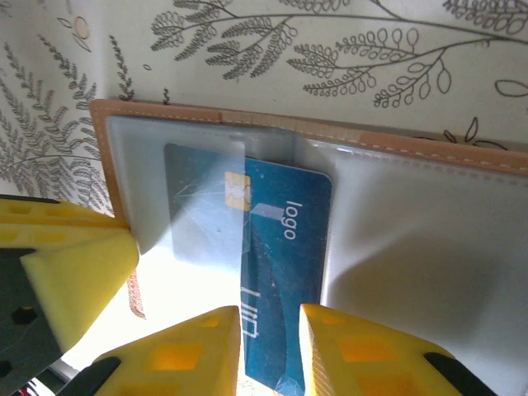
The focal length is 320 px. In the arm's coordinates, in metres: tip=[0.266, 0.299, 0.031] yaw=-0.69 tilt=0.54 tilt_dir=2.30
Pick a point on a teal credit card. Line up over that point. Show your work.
Teal credit card: pixel (285, 264)
Where the gripper would land: (283, 303)
Offset right in the picture ≈ 0.000 m
Offset up in the picture ≈ 0.014 m
Picture right, in the arm's axes = (cos(yaw), sin(yaw)) = (cos(-0.69), sin(-0.69)) = (0.771, -0.637)
Picture up, in the arm's axes = (-sin(yaw), cos(yaw)) = (0.637, 0.771)
Move = offset right × picture right + offset up × picture up = 0.000 × (0.771, -0.637) + 0.014 × (0.637, 0.771) = (0.009, 0.011) m
Target = tip + move = (0.266, 0.299) + (0.009, 0.011) = (0.275, 0.310) m
Distance to move = √(0.009² + 0.011²) = 0.014 m
Lined up to begin with (within 0.02 m)? 0.014 < 0.02, so yes
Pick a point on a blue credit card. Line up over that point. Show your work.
Blue credit card: pixel (289, 248)
Where the gripper would land: (283, 303)
Offset right in the picture ≈ 0.001 m
Offset up in the picture ≈ 0.019 m
Picture right, in the arm's axes = (cos(yaw), sin(yaw)) = (cos(-0.69), sin(-0.69)) = (0.771, -0.637)
Picture up, in the arm's axes = (-sin(yaw), cos(yaw)) = (0.637, 0.771)
Move = offset right × picture right + offset up × picture up = 0.001 × (0.771, -0.637) + 0.019 × (0.637, 0.771) = (0.013, 0.014) m
Target = tip + move = (0.266, 0.299) + (0.013, 0.014) = (0.279, 0.313) m
Distance to move = √(0.013² + 0.014²) = 0.019 m
Lined up to begin with (within 0.02 m)? 0.019 < 0.02, so yes
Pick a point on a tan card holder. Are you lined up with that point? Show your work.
Tan card holder: pixel (166, 111)
Where the gripper would land: (283, 303)
Offset right in the picture ≈ -0.046 m
Offset up in the picture ≈ 0.056 m
Picture right, in the arm's axes = (cos(yaw), sin(yaw)) = (cos(-0.69), sin(-0.69)) = (0.771, -0.637)
Picture up, in the arm's axes = (-sin(yaw), cos(yaw)) = (0.637, 0.771)
Move = offset right × picture right + offset up × picture up = -0.046 × (0.771, -0.637) + 0.056 × (0.637, 0.771) = (0.000, 0.072) m
Target = tip + move = (0.266, 0.299) + (0.000, 0.072) = (0.266, 0.371) m
Distance to move = √(0.000² + 0.072²) = 0.072 m
Lined up (within 0.02 m)? 0.072 ≥ 0.02, so no
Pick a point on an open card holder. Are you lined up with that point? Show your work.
Open card holder: pixel (199, 115)
Where the gripper would land: (283, 303)
Offset right in the picture ≈ -0.032 m
Offset up in the picture ≈ 0.055 m
Picture right, in the arm's axes = (cos(yaw), sin(yaw)) = (cos(-0.69), sin(-0.69)) = (0.771, -0.637)
Picture up, in the arm's axes = (-sin(yaw), cos(yaw)) = (0.637, 0.771)
Move = offset right × picture right + offset up × picture up = -0.032 × (0.771, -0.637) + 0.055 × (0.637, 0.771) = (0.010, 0.063) m
Target = tip + move = (0.266, 0.299) + (0.010, 0.063) = (0.276, 0.362) m
Distance to move = √(0.010² + 0.063²) = 0.064 m
Lined up (within 0.02 m)? 0.064 ≥ 0.02, so no
